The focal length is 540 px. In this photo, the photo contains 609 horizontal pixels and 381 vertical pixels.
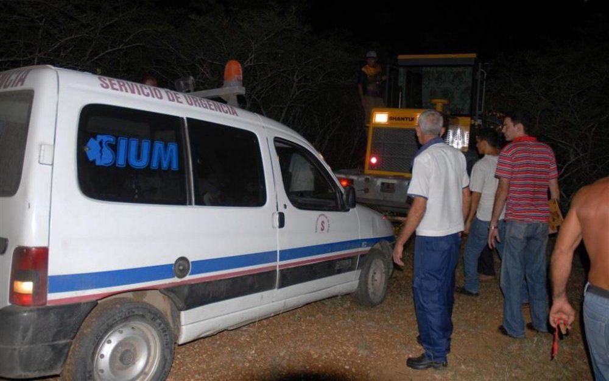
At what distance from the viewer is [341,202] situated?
526 centimetres

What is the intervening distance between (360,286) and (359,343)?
0.87 metres

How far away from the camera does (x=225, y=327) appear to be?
13.5ft

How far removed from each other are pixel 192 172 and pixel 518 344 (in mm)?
3487

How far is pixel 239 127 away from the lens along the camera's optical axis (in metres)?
4.28

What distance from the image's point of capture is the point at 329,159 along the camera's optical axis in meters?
16.6

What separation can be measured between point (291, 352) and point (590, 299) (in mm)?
2652

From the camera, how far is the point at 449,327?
4426 millimetres

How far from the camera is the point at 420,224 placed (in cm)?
436

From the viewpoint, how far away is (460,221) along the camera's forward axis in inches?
175

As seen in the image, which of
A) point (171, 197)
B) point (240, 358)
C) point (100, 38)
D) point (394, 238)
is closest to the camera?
point (171, 197)

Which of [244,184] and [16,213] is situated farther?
[244,184]

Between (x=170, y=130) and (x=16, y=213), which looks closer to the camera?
(x=16, y=213)

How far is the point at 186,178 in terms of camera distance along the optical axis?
376 cm

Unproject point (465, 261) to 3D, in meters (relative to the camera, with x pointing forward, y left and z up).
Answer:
(6.49, -1.93, -0.85)

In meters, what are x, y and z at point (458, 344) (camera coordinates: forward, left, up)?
(5.19, -1.48, -1.48)

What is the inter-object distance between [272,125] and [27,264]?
2353 millimetres

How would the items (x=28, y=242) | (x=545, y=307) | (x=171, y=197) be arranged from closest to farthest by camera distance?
(x=28, y=242) → (x=171, y=197) → (x=545, y=307)

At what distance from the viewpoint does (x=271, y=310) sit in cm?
451

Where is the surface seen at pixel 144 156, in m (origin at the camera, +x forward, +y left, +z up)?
(3.51, 1.04, 0.22)

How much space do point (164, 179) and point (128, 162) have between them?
0.29 metres

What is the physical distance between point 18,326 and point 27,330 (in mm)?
53
